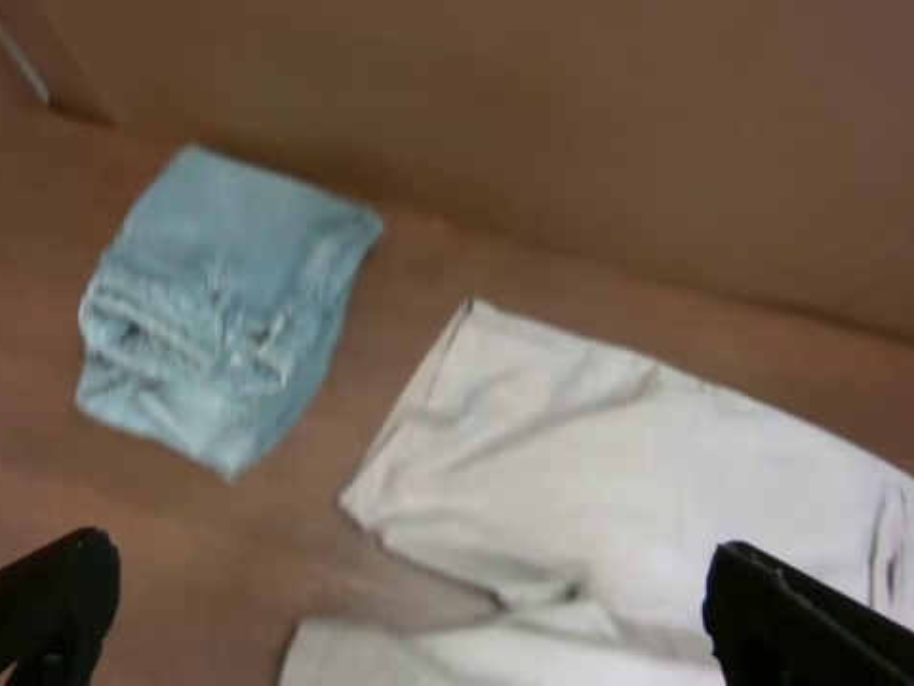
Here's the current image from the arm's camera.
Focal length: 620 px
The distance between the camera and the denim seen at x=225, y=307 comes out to 57.3 cm.
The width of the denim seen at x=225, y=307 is 21.8 cm.
